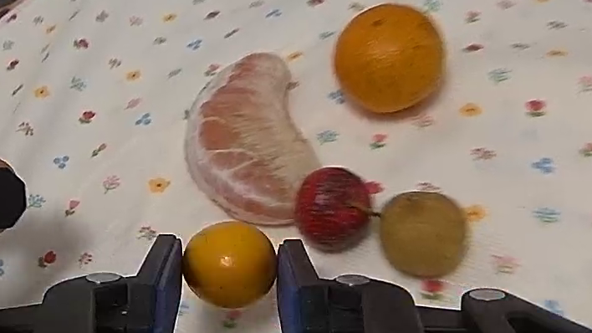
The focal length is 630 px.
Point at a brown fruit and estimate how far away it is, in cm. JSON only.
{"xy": [422, 227], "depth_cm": 17.3}
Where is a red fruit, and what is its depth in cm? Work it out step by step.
Location: (334, 208)
Opposite edges: (333, 167), (333, 251)
Size in pixels = 251 - 167 = 84 px
Physical size: about 2.7 cm
Depth = focal length * physical size / size in pixels = 630 * 2.7 / 84 = 20.2 cm
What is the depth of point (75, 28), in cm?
32.6
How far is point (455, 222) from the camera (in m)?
0.17
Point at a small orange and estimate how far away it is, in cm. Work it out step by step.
Location: (390, 50)
Opposite edges: (336, 76), (442, 40)
Size in pixels = sqrt((442 - 336)^2 + (76 - 40)^2) = 112 px
Physical size: about 4.3 cm
Depth = focal length * physical size / size in pixels = 630 * 4.3 / 112 = 24.2 cm
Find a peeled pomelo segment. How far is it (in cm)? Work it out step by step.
Location: (246, 151)
Opposite edges: (187, 165), (296, 130)
Size in pixels = sqrt((296 - 187)^2 + (165 - 130)^2) = 114 px
Physical size: about 4.3 cm
Depth = focal length * physical size / size in pixels = 630 * 4.3 / 114 = 23.8 cm
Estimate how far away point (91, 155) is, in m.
0.27
